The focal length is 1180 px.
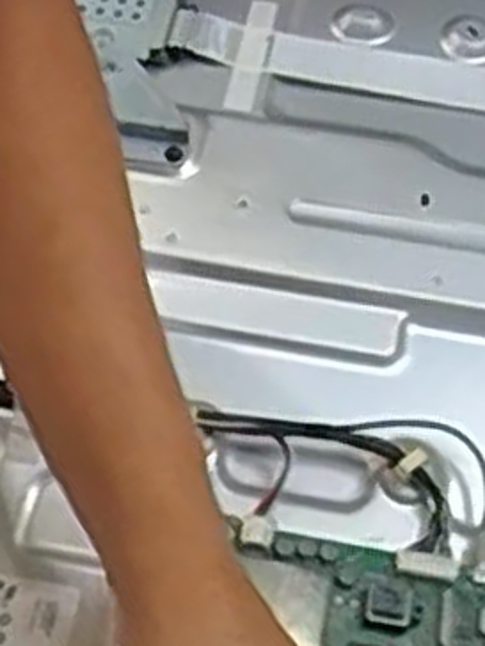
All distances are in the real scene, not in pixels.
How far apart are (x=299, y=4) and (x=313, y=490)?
0.28 m

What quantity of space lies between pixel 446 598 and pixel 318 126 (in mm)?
241

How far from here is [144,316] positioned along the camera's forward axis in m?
0.39

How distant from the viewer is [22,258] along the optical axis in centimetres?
38.1

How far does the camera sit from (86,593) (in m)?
0.48

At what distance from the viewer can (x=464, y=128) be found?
594mm

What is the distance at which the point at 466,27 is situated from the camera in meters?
0.63

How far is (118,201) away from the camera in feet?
1.30

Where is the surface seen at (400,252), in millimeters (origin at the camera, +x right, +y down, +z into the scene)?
(74, -33, 548)

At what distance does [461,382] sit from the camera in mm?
549

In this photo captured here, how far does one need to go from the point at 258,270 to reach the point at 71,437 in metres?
0.19

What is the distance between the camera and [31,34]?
384 millimetres

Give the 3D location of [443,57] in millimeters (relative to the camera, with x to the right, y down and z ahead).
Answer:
(108, -142, 620)

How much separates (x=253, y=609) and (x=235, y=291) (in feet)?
0.69

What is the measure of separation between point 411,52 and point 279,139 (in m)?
0.10

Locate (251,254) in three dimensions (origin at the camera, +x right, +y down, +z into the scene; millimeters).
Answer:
(4, -33, 556)

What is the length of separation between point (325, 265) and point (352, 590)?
0.15 m

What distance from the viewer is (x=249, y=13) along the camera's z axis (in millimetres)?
625
